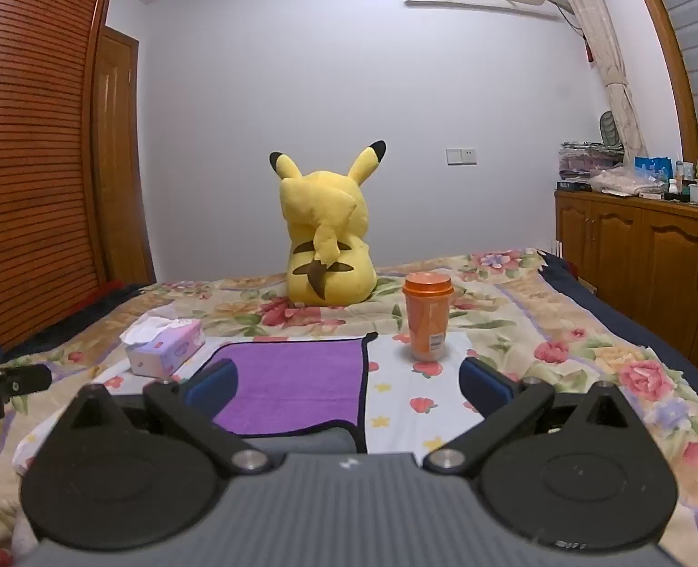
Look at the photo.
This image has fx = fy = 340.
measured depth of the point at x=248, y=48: 5.2 ft
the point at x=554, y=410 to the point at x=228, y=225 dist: 6.6 ft
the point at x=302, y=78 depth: 5.4 ft
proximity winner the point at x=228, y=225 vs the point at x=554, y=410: the point at x=554, y=410
